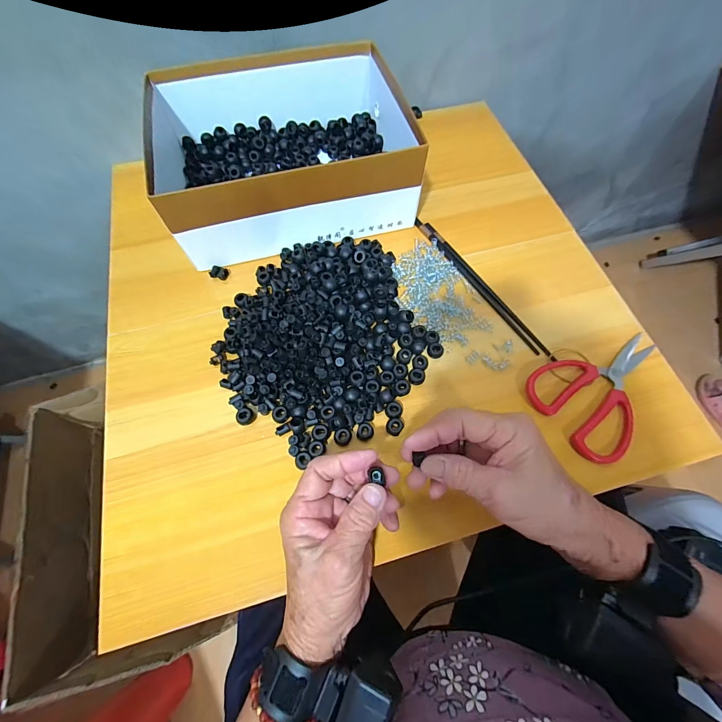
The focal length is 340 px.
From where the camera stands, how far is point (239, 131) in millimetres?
477

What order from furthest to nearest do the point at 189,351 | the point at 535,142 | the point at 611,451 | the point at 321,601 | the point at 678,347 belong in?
the point at 678,347
the point at 535,142
the point at 189,351
the point at 611,451
the point at 321,601

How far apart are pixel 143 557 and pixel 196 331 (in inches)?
9.01

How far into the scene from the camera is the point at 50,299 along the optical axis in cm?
70.1

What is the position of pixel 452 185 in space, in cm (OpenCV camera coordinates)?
(13.2, -25.3, 48.7)

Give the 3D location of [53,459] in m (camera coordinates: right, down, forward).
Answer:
(-0.534, 0.171, 0.586)

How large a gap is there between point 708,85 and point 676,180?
0.324m

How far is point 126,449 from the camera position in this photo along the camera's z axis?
1.110 ft

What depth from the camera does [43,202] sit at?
1.755 feet

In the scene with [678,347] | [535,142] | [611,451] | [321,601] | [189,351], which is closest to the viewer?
[321,601]

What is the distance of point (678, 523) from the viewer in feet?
1.615

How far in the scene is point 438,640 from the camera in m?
0.350

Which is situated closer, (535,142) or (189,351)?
(189,351)

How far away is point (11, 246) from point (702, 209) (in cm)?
238.2

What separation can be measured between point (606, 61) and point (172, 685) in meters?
1.311

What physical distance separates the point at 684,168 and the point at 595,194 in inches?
10.35

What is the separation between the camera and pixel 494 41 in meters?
0.503

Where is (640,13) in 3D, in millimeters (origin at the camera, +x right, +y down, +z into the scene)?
(440, -547, 531)

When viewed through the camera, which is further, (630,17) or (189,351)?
(630,17)

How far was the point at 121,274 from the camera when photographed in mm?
413

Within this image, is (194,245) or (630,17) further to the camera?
(630,17)

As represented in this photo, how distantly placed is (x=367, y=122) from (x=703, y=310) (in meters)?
1.125

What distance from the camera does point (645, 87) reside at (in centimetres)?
64.9
